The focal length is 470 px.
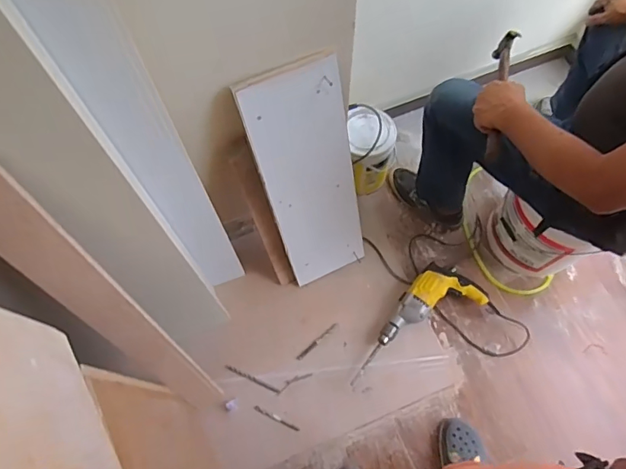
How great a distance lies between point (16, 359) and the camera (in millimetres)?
532

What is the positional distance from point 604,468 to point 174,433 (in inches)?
30.32

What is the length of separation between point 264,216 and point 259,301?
0.297 metres

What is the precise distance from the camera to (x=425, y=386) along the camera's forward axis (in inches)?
48.86

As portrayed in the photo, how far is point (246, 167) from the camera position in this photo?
1.020m

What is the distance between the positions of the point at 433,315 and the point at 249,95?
0.807m

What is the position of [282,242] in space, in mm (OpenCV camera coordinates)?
(-78, 21, 1201)

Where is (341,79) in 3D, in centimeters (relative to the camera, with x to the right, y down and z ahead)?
(5.6, -30.7, 92.6)

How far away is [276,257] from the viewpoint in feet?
4.090

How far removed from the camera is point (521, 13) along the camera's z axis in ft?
4.174

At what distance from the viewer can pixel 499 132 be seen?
0.929 metres

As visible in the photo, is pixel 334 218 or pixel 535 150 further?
pixel 334 218

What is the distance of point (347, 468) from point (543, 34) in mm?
1374

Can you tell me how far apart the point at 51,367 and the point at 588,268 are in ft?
4.481

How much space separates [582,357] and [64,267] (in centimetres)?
127.4

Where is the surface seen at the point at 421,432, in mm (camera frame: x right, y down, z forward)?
(285, 518, 1212)

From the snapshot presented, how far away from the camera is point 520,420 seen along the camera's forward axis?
3.997 ft

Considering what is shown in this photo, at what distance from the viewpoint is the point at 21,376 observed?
1.697ft

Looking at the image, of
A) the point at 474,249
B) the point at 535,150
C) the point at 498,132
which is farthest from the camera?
the point at 474,249

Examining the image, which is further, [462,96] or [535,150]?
[462,96]

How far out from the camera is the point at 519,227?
1214mm

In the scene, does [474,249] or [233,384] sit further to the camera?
[474,249]

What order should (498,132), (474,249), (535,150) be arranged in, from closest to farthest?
(535,150), (498,132), (474,249)
